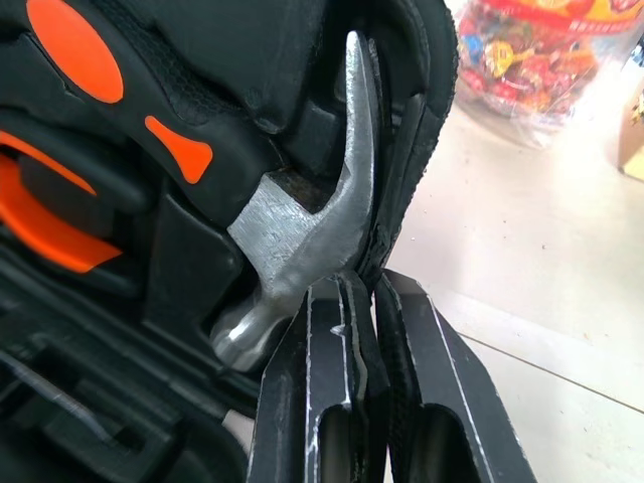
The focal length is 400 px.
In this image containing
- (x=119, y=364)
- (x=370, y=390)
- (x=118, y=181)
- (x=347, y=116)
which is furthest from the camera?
(x=119, y=364)

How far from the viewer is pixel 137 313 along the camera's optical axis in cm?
14.8

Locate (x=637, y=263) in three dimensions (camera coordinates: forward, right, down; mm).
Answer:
(245, 201, 13)

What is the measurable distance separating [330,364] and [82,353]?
0.397ft

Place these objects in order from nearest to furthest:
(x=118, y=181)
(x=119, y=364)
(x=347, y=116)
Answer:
1. (x=347, y=116)
2. (x=118, y=181)
3. (x=119, y=364)

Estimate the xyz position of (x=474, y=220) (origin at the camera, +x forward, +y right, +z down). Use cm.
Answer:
(25.1, 10.0, -1.4)

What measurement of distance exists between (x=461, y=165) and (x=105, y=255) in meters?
0.234

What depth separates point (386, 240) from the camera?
0.301 feet

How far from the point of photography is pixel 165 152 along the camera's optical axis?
109 mm

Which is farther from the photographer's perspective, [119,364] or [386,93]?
[119,364]

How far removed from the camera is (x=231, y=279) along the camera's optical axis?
0.123 meters

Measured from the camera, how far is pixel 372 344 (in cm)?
6.9

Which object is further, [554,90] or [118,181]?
[554,90]

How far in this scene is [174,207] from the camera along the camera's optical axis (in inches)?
4.80

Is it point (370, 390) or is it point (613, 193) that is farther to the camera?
point (613, 193)

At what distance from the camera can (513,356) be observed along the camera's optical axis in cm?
20.1

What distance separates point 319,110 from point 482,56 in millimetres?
255

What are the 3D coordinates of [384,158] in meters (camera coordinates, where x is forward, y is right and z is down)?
(0.085, 0.015, -0.018)

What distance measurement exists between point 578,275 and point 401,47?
0.219 metres

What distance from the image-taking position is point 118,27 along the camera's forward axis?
97 millimetres

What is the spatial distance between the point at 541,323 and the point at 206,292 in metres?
0.179

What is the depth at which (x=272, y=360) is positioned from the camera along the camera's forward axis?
6.8 cm

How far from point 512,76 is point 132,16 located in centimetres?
27.7
